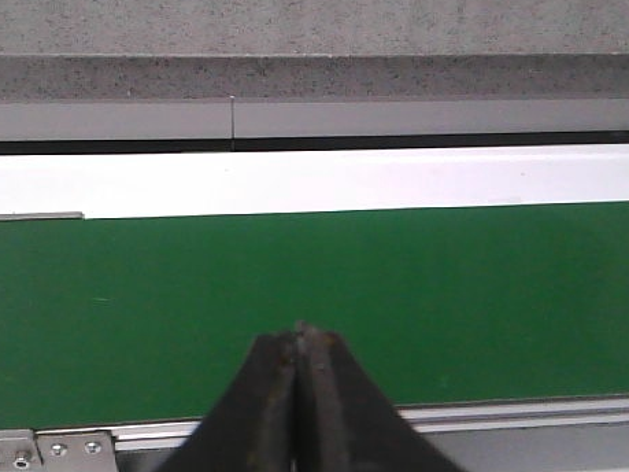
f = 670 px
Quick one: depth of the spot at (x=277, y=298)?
About 38.1 centimetres from the camera.

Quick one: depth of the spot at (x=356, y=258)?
About 40.9 centimetres from the camera.

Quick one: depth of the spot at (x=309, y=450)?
About 9.5 centimetres from the camera.

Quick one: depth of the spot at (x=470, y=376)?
About 34.9 centimetres from the camera.

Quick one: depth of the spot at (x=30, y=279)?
About 38.1 centimetres from the camera.

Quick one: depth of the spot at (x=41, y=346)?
About 34.7 centimetres from the camera.

